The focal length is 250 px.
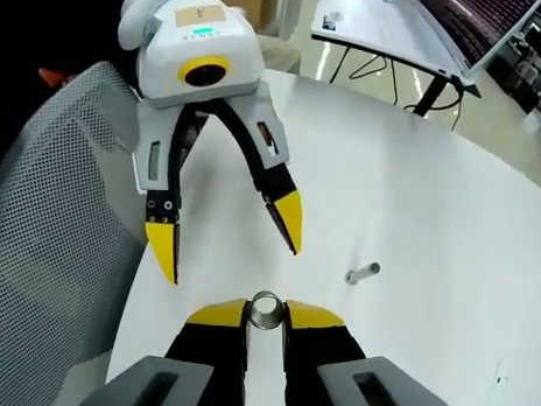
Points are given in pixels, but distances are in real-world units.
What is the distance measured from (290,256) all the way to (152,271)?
0.517 feet

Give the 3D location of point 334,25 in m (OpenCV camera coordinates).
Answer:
(0.093, -0.250, 0.276)

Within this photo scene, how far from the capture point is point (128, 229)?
0.262m

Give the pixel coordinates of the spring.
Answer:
[266, 310]

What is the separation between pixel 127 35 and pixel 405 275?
1.160 ft

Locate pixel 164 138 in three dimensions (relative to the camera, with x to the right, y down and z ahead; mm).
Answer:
(-72, -44, 154)

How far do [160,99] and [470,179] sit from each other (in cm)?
50.6

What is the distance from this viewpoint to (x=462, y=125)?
163.6 cm

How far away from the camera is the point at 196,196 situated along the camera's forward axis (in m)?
0.292

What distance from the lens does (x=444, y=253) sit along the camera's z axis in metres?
0.288

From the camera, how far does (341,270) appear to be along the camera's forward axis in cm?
26.9

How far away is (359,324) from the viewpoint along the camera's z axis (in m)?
0.241

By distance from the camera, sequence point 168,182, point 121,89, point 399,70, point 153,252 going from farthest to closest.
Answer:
point 399,70
point 153,252
point 121,89
point 168,182

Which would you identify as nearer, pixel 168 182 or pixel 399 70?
pixel 168 182

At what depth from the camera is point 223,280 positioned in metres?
0.252

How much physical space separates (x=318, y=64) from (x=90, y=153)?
1897mm

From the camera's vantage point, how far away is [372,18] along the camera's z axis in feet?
0.998

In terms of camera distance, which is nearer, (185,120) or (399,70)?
(185,120)
